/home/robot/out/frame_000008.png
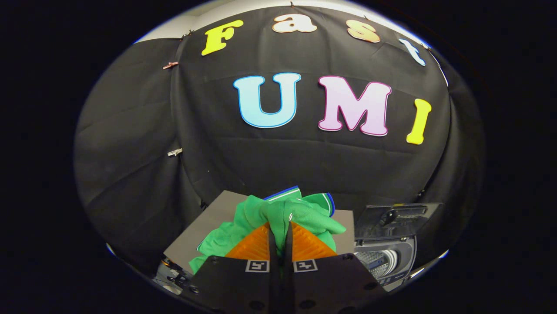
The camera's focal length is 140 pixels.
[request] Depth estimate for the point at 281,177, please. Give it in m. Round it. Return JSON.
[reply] {"estimate_m": 0.82}
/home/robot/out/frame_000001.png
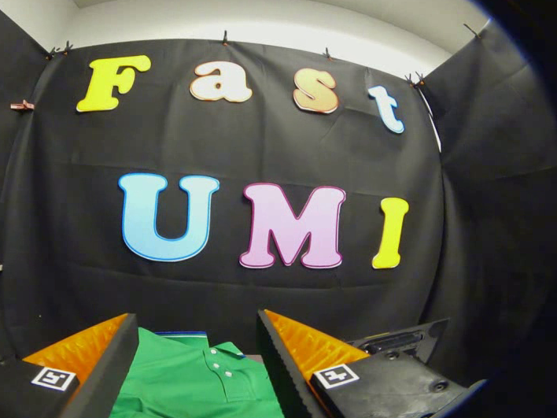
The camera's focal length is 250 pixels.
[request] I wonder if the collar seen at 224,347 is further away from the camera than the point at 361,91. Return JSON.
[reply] {"estimate": false}
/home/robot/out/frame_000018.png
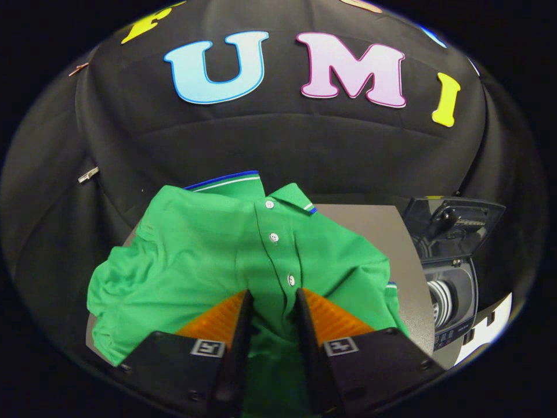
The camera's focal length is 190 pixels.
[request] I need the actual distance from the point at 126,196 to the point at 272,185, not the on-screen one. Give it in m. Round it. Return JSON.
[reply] {"estimate_m": 0.75}
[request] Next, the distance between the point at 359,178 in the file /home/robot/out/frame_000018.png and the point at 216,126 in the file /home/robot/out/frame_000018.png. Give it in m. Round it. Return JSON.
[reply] {"estimate_m": 0.58}
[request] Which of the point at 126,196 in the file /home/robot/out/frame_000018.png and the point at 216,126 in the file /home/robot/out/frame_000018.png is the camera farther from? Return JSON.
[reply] {"estimate": "point at 126,196 in the file /home/robot/out/frame_000018.png"}
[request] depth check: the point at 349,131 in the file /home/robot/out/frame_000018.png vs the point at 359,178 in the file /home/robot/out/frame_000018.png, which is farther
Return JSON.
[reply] {"estimate": "point at 359,178 in the file /home/robot/out/frame_000018.png"}
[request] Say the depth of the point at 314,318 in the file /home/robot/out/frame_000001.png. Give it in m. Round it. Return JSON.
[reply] {"estimate_m": 0.84}
